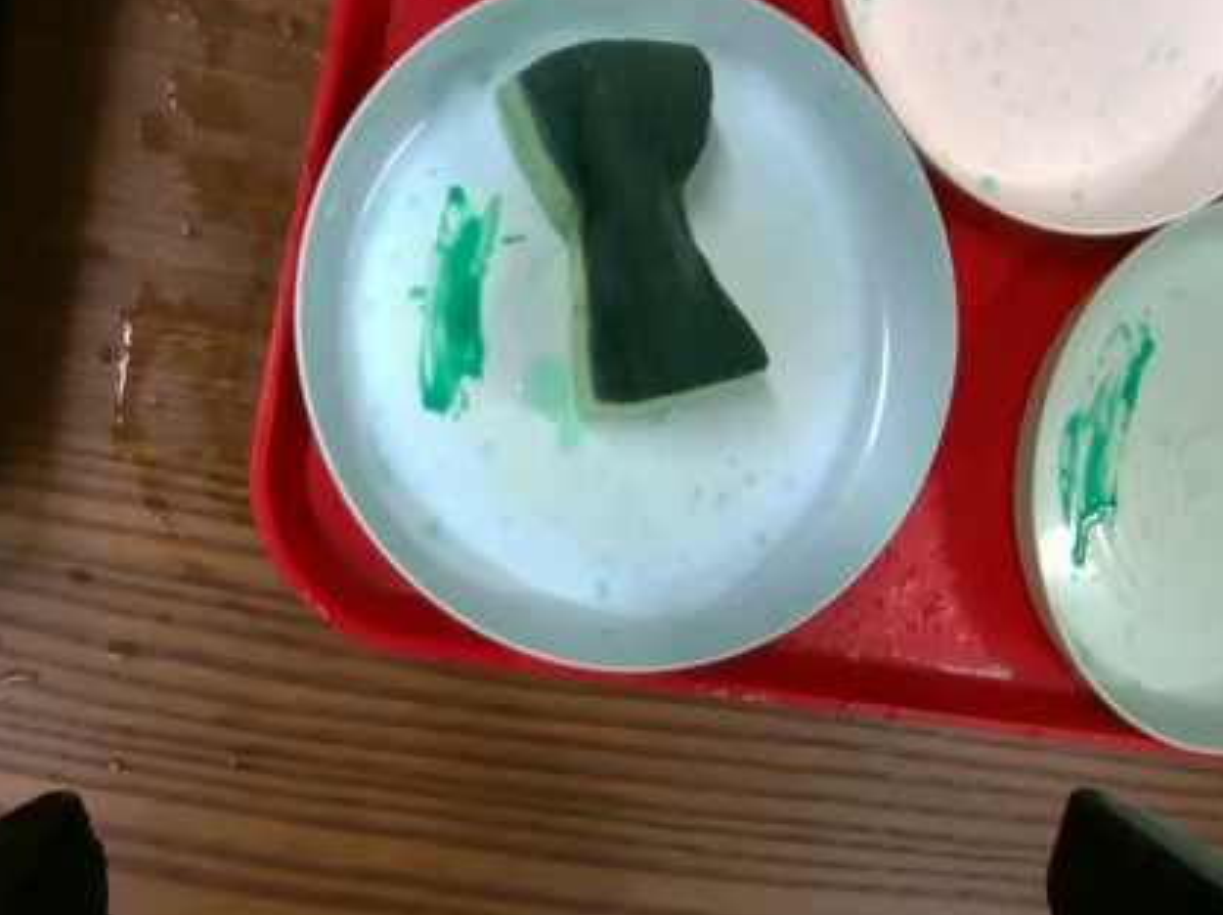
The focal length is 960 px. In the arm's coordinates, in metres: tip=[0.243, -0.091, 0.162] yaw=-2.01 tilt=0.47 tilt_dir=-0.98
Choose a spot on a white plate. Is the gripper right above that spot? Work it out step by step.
White plate: at (632, 549)
Where the gripper would land: (418, 601)
Offset right in the image ~ 0.061 m
Offset up in the image ~ 0.012 m
Image right, in the arm's axes = (cos(yaw), sin(yaw)) = (cos(-2.01), sin(-2.01)) = (-0.425, -0.905)
Image up, in the arm's axes = (-sin(yaw), cos(yaw)) = (0.905, -0.425)
Move = offset right * image right + offset up * image up = 0.061 * (-0.425, -0.905) + 0.012 * (0.905, -0.425) = (-0.015, -0.060) m
Target = tip + move = (0.243, -0.091) + (-0.015, -0.060) = (0.228, -0.151) m
Distance to move = sqrt((-0.015)**2 + (-0.060)**2) = 0.062 m
Lined up (within 0.02 m)? 0.062 >= 0.02, so no
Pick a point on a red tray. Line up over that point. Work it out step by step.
Red tray: at (925, 649)
Where the gripper would land: (418, 601)
Offset right in the image ~ 0.163 m
Offset up in the image ~ -0.023 m
Image right, in the arm's axes = (cos(yaw), sin(yaw)) = (cos(-2.01), sin(-2.01)) = (-0.425, -0.905)
Image up, in the arm's axes = (-sin(yaw), cos(yaw)) = (0.905, -0.425)
Move = offset right * image right + offset up * image up = 0.163 * (-0.425, -0.905) + (-0.023) * (0.905, -0.425) = (-0.090, -0.138) m
Target = tip + move = (0.243, -0.091) + (-0.090, -0.138) = (0.153, -0.229) m
Distance to move = sqrt((-0.090)**2 + (-0.138)**2) = 0.165 m
Lined up before the move (within 0.02 m)? 0.165 >= 0.02, so no
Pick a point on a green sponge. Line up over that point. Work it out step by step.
Green sponge: at (608, 107)
Where the gripper would land: (418, 601)
Offset right in the image ~ 0.043 m
Offset up in the image ~ 0.123 m
Image right, in the arm's axes = (cos(yaw), sin(yaw)) = (cos(-2.01), sin(-2.01)) = (-0.425, -0.905)
Image up, in the arm's axes = (-sin(yaw), cos(yaw)) = (0.905, -0.425)
Move = offset right * image right + offset up * image up = 0.043 * (-0.425, -0.905) + 0.123 * (0.905, -0.425) = (0.093, -0.091) m
Target = tip + move = (0.243, -0.091) + (0.093, -0.091) = (0.336, -0.182) m
Distance to move = sqrt(0.093**2 + (-0.091)**2) = 0.130 m
Lined up before the move (within 0.02 m)? 0.130 >= 0.02, so no
